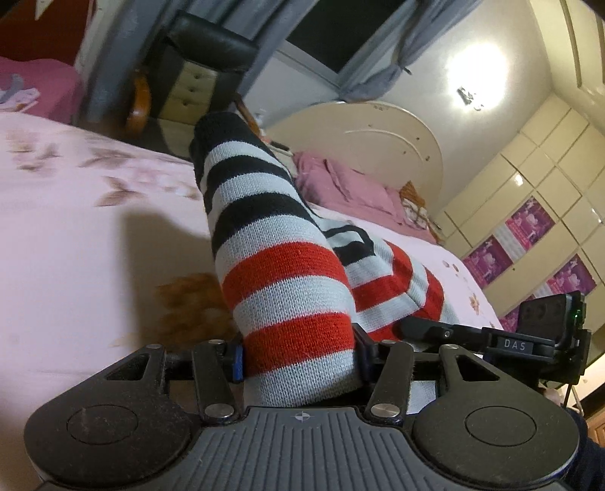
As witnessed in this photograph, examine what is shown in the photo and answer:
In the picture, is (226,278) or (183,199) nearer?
(226,278)

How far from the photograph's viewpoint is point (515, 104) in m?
1.831

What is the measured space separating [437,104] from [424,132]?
0.834 feet

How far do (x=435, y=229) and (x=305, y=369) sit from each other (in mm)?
2991

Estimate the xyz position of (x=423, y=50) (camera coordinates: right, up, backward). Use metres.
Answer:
(0.743, 1.305, -1.255)

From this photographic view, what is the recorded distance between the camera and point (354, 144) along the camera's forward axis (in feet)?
5.918

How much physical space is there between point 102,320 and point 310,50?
1.713 m

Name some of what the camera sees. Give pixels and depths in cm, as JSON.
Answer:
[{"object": "round cream headboard", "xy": [371, 151], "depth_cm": 189.5}, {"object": "pink flowered bedspread", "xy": [76, 212], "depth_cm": 20.5}]

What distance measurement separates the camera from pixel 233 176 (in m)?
0.159

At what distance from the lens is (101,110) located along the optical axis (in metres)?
0.974

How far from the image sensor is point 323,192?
156.3 cm

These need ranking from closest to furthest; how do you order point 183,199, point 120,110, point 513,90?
point 183,199 → point 120,110 → point 513,90

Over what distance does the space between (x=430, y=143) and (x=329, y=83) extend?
1.016 metres

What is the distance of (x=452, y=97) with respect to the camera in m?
1.682

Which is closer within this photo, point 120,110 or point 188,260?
point 188,260

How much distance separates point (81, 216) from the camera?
8.18 inches

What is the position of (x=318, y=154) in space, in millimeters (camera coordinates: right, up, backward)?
(104, 721, -1791)

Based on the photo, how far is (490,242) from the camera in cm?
247.2
